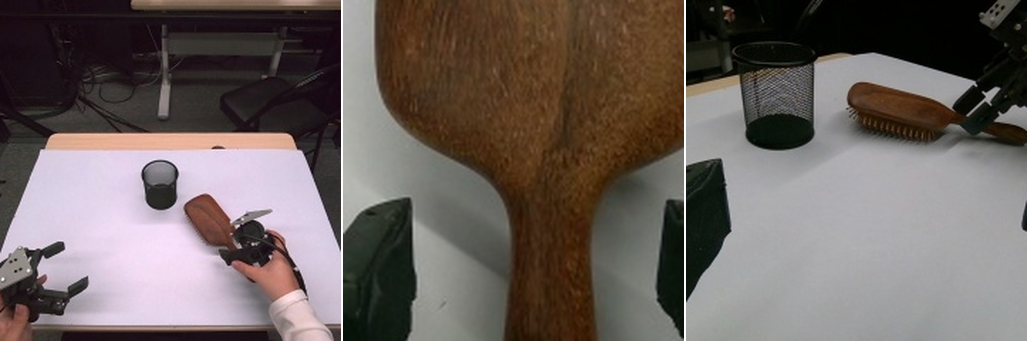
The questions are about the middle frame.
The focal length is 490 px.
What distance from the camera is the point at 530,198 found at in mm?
100

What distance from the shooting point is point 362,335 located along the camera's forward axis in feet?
0.204

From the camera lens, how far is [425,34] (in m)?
0.107

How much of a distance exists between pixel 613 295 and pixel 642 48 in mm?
60

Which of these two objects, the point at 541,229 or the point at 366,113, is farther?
the point at 366,113

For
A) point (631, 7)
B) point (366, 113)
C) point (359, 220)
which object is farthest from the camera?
point (366, 113)

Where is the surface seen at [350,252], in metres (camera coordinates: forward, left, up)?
(0.073, 0.025, -0.013)

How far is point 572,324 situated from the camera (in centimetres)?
9.5

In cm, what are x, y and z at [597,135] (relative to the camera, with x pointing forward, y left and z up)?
(10.2, -1.7, 0.7)

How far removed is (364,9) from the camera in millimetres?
152

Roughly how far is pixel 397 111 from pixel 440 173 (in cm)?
3.1

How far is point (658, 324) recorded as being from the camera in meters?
0.122

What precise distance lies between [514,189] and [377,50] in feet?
0.146

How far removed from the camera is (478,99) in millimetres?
103

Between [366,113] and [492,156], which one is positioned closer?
[492,156]

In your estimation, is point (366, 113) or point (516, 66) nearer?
point (516, 66)

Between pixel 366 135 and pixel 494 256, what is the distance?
0.050 m

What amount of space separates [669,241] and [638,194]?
0.133 ft

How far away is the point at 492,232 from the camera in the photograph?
129 mm

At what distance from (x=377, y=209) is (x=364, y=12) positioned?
0.086m

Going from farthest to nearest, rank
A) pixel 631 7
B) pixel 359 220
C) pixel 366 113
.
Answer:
pixel 366 113, pixel 631 7, pixel 359 220

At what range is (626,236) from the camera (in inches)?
5.08

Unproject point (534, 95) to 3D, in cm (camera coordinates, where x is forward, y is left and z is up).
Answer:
(10.3, -0.4, 1.5)
